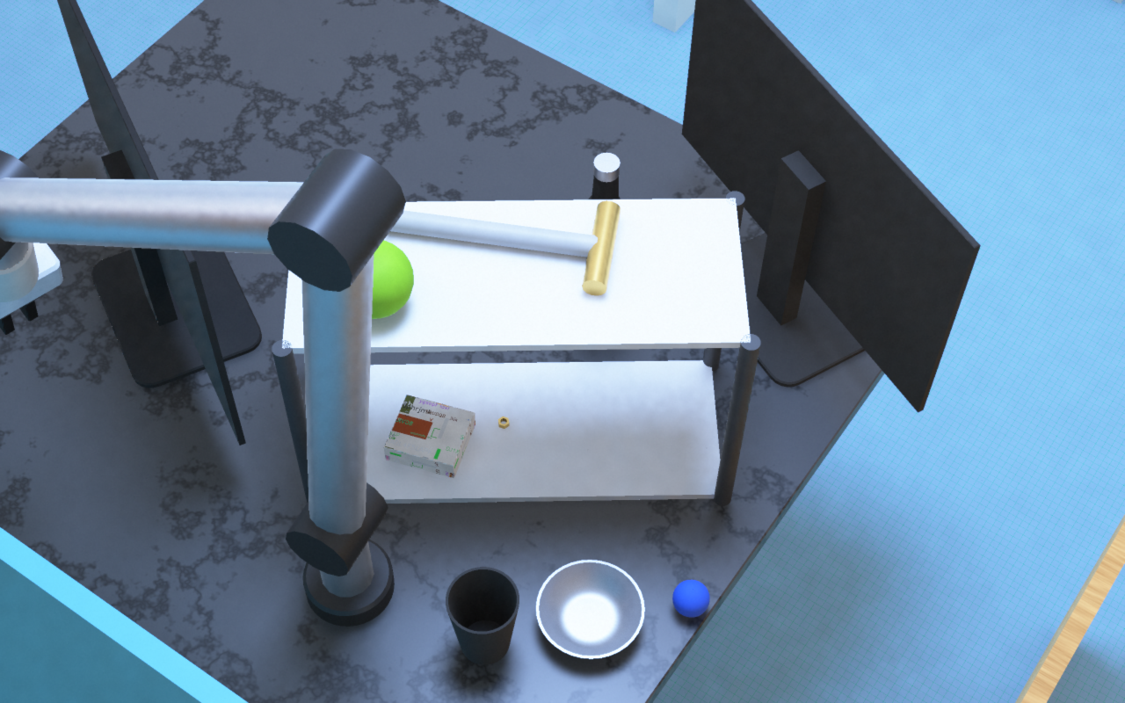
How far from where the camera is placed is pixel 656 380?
210.9cm

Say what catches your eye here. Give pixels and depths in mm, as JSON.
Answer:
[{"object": "bowl", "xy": [590, 609], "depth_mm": 1935}, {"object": "cup", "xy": [482, 612], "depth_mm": 1913}]

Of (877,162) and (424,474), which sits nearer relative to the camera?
(877,162)

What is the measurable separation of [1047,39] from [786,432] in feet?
5.782

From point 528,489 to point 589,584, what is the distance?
0.145 m

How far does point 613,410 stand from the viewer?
81.99 inches

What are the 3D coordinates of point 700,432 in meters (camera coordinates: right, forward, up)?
(0.170, 2.066, -0.100)

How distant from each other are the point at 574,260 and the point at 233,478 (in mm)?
530

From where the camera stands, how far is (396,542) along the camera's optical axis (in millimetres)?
1986

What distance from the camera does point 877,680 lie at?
2.676 metres

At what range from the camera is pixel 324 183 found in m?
1.324

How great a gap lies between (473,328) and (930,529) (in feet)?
4.360

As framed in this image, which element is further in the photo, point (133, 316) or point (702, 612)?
point (133, 316)

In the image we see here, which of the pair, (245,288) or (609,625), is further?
(245,288)

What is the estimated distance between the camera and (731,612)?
2.742 metres

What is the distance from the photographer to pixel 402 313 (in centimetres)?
177.0

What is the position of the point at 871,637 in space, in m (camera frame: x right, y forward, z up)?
(0.500, 2.719, -0.463)

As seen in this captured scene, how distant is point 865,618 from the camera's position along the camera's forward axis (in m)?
2.738
